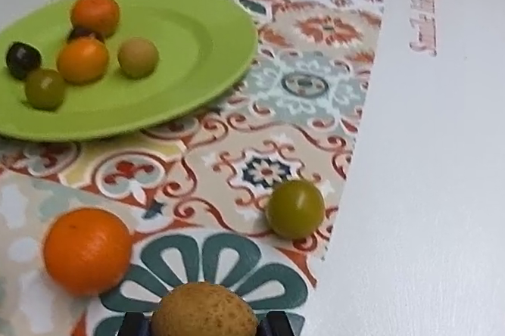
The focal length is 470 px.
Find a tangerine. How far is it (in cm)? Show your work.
Pixel: (85, 247)
Opposite edges: (42, 251), (131, 251)
Size in the image = 131 - 42 = 89 px
Physical size ≈ 3.8 cm
Distance = focal length × physical size / size in the image = 470 × 3.8 / 89 = 20.1 cm
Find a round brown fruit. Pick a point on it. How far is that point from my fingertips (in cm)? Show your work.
Where the fingertips would meet: at (208, 328), depth ≈ 12.9 cm
Round brown fruit: at (204, 332), depth ≈ 10.9 cm
Forward = object depth - fingertip depth = 10.9 - 12.9 = -2.0 cm
Right of the fingertips ≈ -0.1 cm
Down from the fingertips ≈ -0.5 cm
Distance = √(forward² + right² + down²) = √((-2.0)² + (-0.1)² + (-0.5)²) = 2.1 cm
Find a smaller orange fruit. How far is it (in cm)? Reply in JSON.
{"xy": [82, 62], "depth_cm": 29.9}
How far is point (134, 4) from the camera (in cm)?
38.1
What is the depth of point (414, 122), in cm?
27.8
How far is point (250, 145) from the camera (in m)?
0.268
